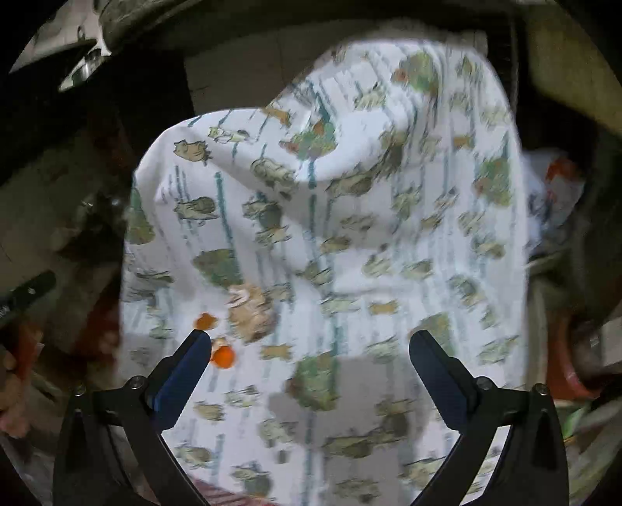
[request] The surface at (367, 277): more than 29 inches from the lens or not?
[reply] No
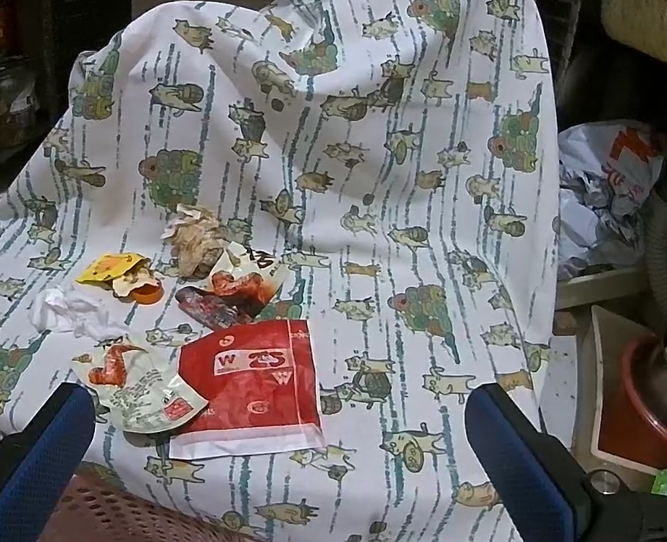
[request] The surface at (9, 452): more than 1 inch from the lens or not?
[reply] Yes
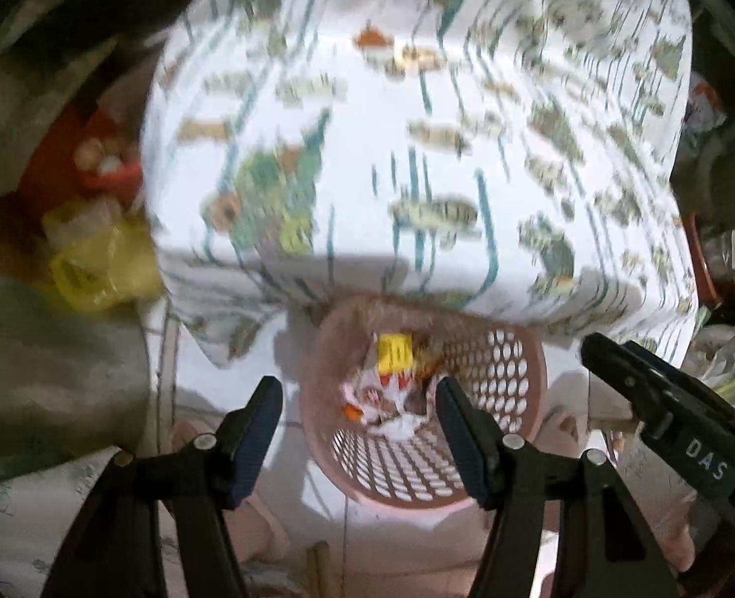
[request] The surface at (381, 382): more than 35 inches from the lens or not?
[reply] No
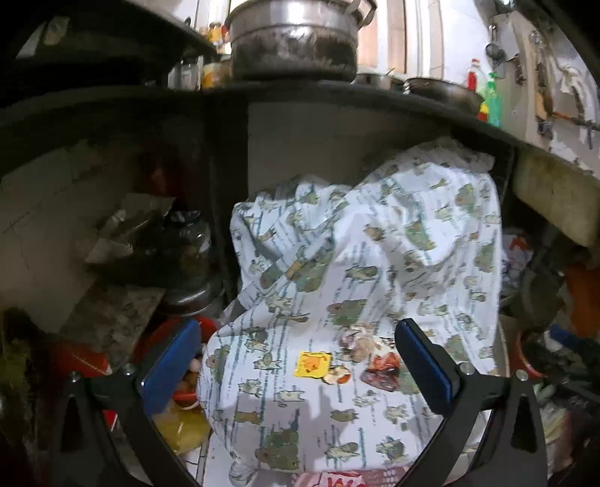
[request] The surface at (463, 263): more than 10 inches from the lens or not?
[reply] Yes
